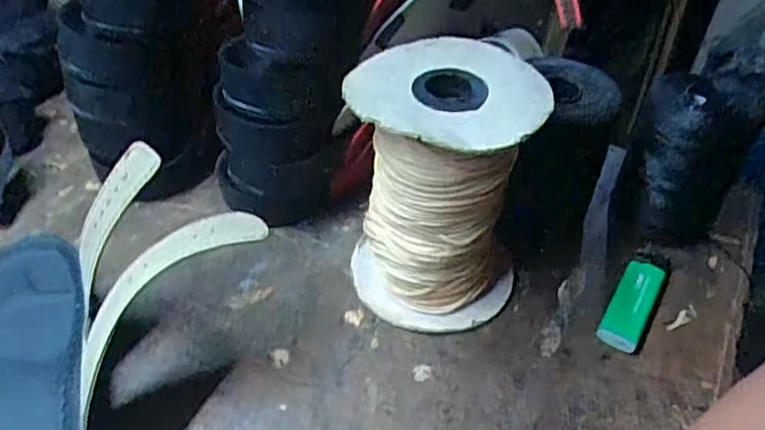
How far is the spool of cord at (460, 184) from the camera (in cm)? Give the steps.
Edge pixels: (443, 37), (443, 333)
Actual size: about 17.1 cm
Size in pixels = 333 - 37 = 296 px
Focal length: about 640 px
Distance = focal length * actual size / size in pixels = 640 * 17.1 / 296 = 37.0 cm
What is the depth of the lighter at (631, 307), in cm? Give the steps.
Edge pixels: (648, 262), (613, 348)
Actual size: about 5.8 cm
Size in pixels = sqrt((648 - 613)^2 + (348 - 262)^2) = 93 px
Distance = focal length * actual size / size in pixels = 640 * 5.8 / 93 = 39.9 cm
